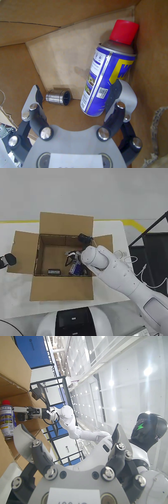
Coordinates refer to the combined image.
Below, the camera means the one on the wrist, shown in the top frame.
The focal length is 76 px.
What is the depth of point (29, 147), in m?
0.063
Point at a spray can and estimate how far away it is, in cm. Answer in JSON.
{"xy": [105, 76], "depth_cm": 12.2}
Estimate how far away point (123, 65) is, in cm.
10.7
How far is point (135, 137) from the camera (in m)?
0.064
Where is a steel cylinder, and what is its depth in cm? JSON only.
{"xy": [58, 96], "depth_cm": 24.4}
